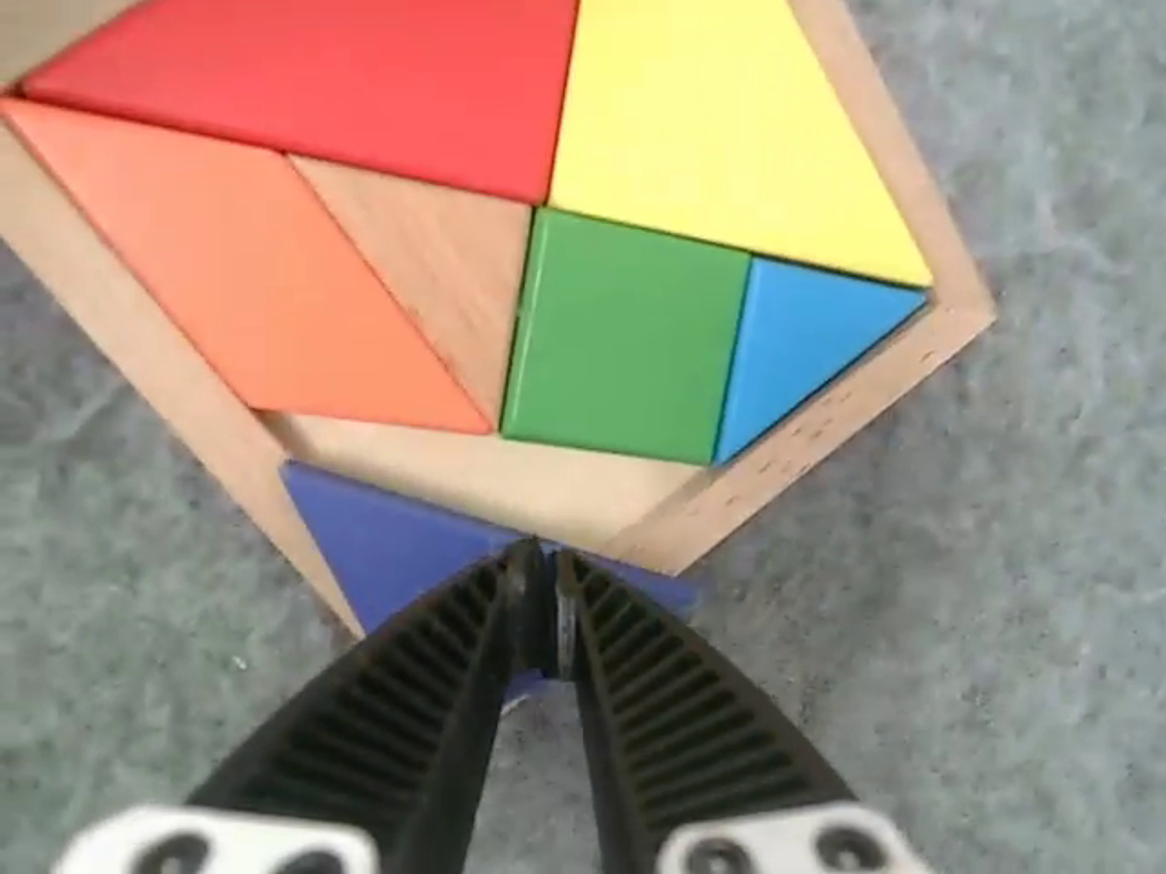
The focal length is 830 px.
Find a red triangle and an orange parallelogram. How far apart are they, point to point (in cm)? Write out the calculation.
Red triangle: pixel (348, 82), depth ≈ 11.5 cm
Orange parallelogram: pixel (239, 255), depth ≈ 11.4 cm
Gap across the image ≈ 2.8 cm
Depth gap = 11.5 - 11.4 = 0.1 cm
Straight-line distance = √(gap across the image² + depth gap²) = √(2.8² + 0.1²) = 2.8 cm
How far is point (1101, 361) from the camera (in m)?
0.163
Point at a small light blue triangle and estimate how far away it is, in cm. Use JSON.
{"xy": [804, 346], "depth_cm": 13.7}
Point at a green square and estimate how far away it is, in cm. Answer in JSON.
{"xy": [618, 335], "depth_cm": 12.8}
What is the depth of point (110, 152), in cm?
10.8
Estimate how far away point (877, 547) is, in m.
0.156
